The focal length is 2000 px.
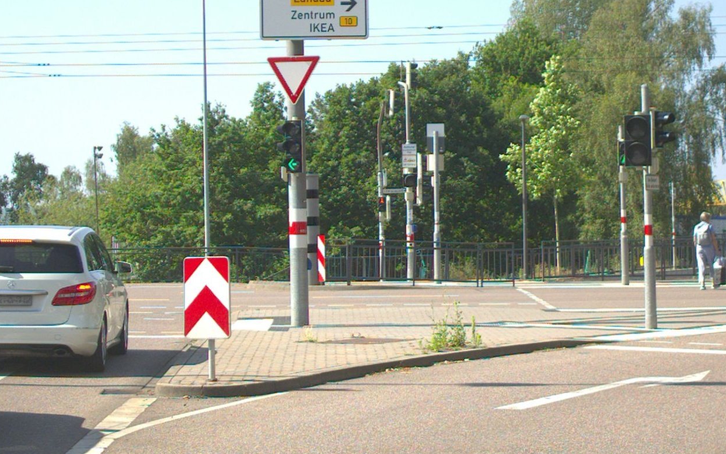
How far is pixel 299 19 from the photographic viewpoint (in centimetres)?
3051

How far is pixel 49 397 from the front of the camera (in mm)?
18239

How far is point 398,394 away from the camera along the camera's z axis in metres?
18.4

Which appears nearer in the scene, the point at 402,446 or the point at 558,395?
the point at 402,446

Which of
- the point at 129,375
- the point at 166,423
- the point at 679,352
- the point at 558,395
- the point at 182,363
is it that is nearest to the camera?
the point at 166,423

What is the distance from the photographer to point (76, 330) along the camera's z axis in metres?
20.4

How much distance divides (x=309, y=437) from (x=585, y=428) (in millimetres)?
2189

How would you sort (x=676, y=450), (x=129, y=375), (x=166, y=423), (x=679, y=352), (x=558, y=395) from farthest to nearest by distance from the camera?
(x=679, y=352) > (x=129, y=375) > (x=558, y=395) > (x=166, y=423) > (x=676, y=450)

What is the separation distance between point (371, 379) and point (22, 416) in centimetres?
503

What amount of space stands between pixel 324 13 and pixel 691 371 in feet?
36.5

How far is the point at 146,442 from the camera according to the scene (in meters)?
14.4

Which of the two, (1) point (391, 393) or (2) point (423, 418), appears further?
(1) point (391, 393)

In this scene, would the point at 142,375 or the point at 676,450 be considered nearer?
the point at 676,450

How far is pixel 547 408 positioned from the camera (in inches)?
671

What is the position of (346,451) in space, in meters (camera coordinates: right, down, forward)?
(-0.11, 1.55, 13.84)

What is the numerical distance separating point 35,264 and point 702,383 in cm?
689

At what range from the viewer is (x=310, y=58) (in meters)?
30.7

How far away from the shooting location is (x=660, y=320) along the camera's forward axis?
31401 mm

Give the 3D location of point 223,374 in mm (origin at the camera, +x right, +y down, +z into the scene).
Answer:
(-1339, 1406, 19175)

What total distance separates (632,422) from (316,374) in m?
4.51

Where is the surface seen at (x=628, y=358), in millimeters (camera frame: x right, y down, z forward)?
(3078, 1516, 23187)

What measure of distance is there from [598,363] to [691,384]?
2878mm

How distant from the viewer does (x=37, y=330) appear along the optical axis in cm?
2036
